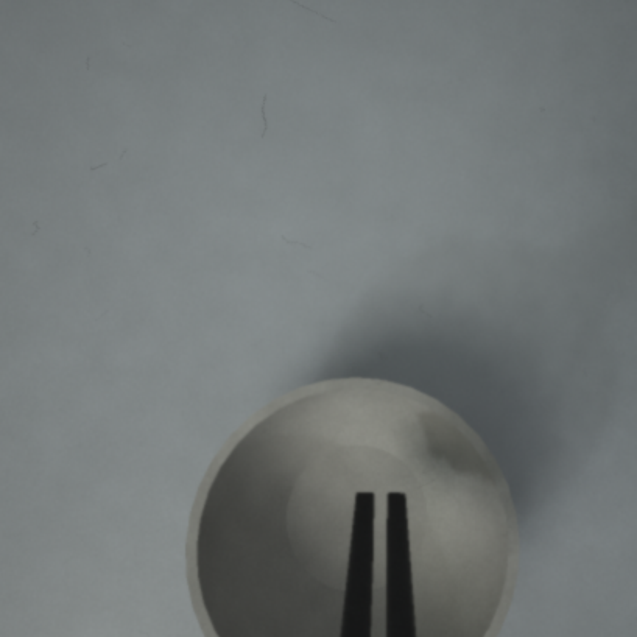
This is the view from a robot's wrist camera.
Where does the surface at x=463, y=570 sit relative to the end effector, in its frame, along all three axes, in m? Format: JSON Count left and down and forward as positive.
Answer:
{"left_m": -0.025, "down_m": 0.023, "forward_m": 0.009}
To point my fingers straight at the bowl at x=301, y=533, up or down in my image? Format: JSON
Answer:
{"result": "down"}
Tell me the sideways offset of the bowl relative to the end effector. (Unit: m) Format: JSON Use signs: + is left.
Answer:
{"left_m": 0.026}
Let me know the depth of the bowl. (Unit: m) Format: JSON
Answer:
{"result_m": 0.156}
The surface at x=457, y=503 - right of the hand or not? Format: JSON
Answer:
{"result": true}
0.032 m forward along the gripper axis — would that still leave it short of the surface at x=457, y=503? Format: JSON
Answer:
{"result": false}
